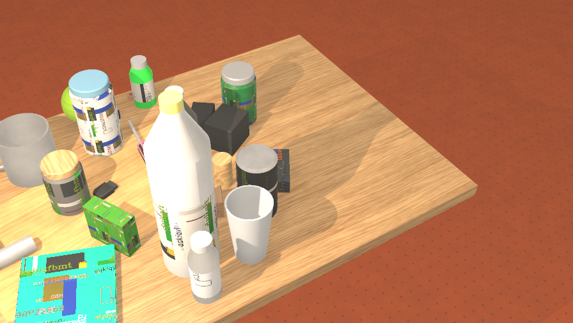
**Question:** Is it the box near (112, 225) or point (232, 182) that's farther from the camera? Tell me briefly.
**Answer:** Farther: point (232, 182)

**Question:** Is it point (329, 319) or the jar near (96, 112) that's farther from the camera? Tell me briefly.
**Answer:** Farther: point (329, 319)

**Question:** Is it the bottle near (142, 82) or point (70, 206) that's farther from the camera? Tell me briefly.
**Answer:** Farther: the bottle near (142, 82)

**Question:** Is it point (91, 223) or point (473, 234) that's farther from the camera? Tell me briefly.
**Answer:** Farther: point (473, 234)

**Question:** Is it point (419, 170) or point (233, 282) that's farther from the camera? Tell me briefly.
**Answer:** Farther: point (419, 170)

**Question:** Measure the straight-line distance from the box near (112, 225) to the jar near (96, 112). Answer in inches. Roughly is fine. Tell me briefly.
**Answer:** Roughly 9 in.

